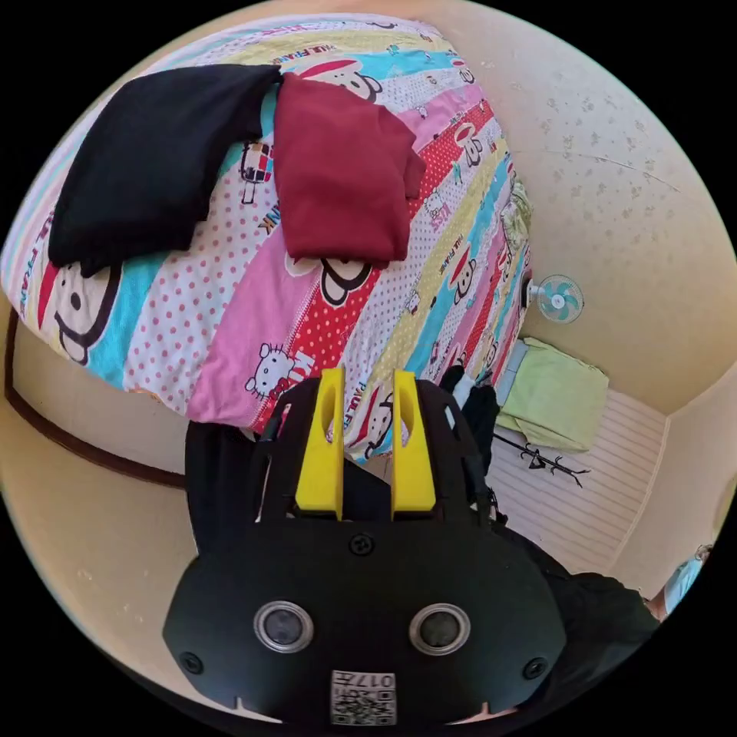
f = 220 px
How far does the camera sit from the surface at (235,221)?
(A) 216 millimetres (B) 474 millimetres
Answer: (A)
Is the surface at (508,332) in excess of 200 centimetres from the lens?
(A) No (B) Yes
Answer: (A)
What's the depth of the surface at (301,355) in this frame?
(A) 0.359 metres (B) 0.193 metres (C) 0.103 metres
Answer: (A)
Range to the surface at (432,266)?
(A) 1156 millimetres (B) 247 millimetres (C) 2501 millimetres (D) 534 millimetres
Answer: (D)
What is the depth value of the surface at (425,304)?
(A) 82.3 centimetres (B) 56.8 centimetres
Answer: (B)
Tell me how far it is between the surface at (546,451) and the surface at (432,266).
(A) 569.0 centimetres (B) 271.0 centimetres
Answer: (B)
